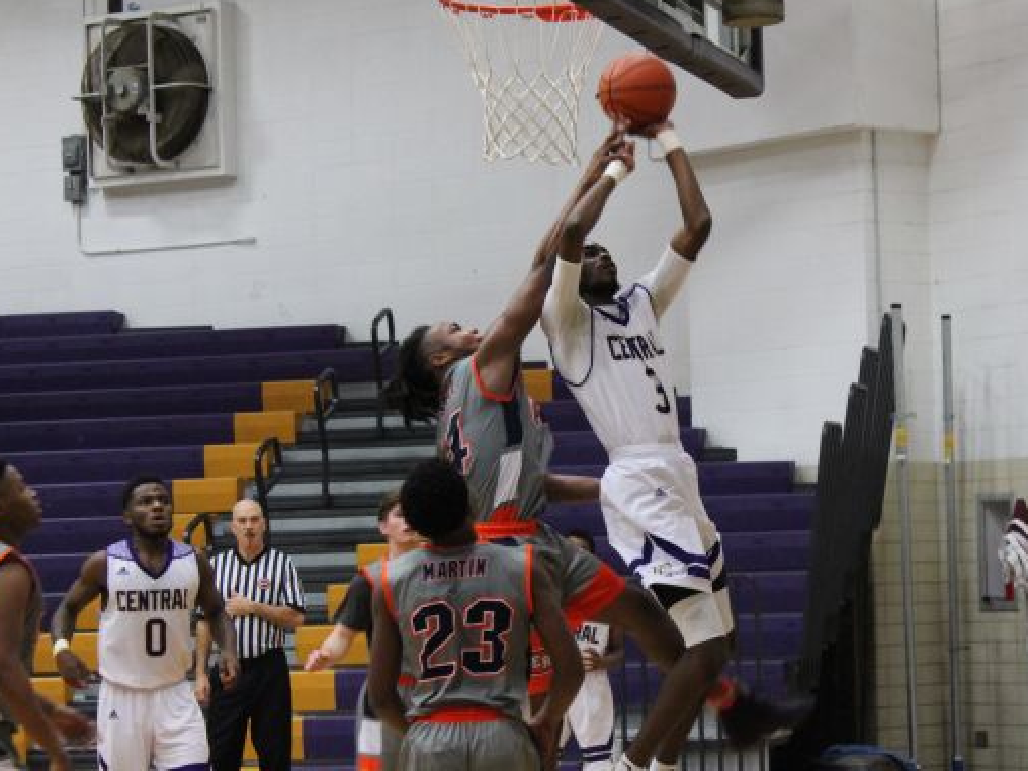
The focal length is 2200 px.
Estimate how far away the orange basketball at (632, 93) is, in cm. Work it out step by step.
Edges: (636, 53), (636, 134)
Real span ≈ 30.0 cm
Apparent span = 134 - 53 = 81 px
Distance = focal length × real span / apparent span = 2200 × 30.0 / 81 = 814.8 cm
